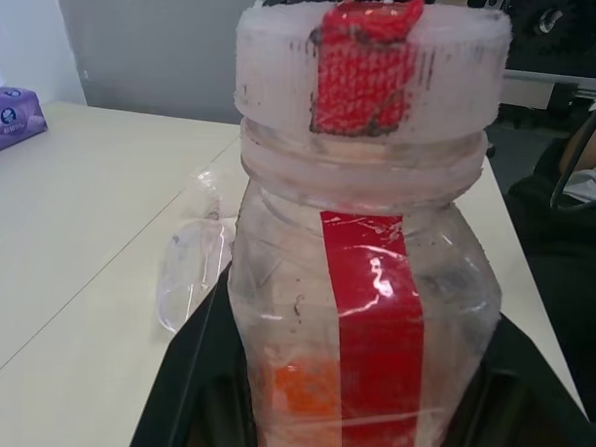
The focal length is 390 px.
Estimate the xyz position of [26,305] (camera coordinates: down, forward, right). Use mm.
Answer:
(68, 321, -226)

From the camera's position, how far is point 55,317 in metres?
0.31

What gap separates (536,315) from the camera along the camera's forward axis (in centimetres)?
31.9

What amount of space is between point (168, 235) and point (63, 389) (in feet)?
0.58

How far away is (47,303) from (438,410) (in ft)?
1.16

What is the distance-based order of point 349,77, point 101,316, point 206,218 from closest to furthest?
point 349,77, point 101,316, point 206,218

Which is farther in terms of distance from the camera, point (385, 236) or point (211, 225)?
point (211, 225)

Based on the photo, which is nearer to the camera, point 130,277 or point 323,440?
point 323,440

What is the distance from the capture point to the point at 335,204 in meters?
0.06

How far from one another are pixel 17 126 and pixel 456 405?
73.6cm

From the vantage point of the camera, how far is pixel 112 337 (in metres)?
0.29

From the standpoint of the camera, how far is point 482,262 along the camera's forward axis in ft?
0.21

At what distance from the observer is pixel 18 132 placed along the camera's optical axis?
0.61 metres

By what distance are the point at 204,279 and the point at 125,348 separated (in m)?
0.08

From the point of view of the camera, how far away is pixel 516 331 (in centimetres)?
6.6

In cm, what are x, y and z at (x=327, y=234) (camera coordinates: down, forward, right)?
(0.2, 6.0, 0.5)

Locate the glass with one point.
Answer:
(195, 269)

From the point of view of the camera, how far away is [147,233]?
407 millimetres
